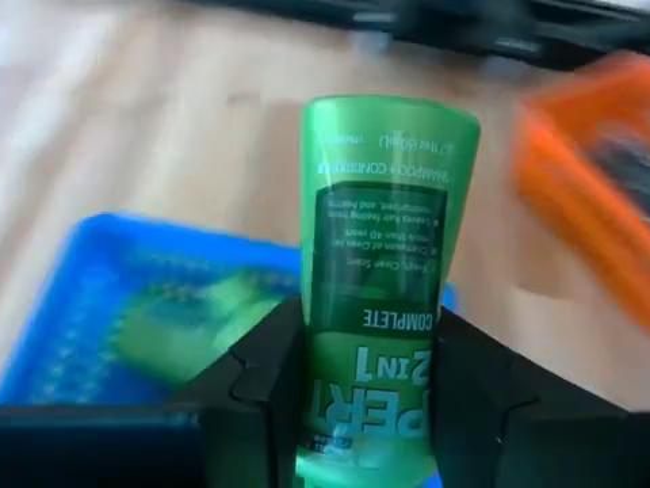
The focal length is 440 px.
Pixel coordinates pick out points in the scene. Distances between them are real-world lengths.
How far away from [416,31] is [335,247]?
0.29 m

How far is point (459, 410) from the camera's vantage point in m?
0.07

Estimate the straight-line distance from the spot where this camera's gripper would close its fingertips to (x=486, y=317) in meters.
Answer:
0.14

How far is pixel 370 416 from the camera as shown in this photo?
0.255 ft

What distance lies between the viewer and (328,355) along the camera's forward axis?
3.11 inches

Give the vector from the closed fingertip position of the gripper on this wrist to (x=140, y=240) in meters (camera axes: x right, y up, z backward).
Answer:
(-0.080, 0.021, -0.060)

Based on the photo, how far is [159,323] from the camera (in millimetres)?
171

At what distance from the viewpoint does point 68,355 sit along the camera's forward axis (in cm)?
15.7

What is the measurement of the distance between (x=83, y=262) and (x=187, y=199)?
8.1 centimetres

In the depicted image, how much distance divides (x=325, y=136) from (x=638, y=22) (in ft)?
1.12

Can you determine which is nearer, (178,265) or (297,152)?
(178,265)

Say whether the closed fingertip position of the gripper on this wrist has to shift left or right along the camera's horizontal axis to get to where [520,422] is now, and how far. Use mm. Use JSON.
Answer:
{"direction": "right", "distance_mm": 17}

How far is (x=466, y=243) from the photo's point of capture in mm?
247

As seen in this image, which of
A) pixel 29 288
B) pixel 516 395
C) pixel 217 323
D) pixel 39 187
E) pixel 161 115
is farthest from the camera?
pixel 161 115

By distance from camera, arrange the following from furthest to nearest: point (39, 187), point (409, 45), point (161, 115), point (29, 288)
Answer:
point (409, 45)
point (161, 115)
point (39, 187)
point (29, 288)

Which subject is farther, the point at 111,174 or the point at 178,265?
the point at 111,174

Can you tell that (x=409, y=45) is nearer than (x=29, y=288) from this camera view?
No

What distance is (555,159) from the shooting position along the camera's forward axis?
0.24m

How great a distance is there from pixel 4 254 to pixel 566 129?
307mm

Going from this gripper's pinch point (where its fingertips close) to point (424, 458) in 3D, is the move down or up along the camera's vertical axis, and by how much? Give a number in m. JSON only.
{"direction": "down", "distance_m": 0.019}

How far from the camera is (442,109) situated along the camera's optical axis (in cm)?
7.8

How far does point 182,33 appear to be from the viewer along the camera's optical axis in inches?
11.81

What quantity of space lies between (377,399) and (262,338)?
0.076ft

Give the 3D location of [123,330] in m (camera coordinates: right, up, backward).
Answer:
(-0.080, -0.034, -0.171)

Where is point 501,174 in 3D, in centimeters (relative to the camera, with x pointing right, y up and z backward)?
(11.0, 4.3, -27.5)

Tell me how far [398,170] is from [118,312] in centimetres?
14.5

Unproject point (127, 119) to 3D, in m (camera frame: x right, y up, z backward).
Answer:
(-0.117, 0.074, -0.259)
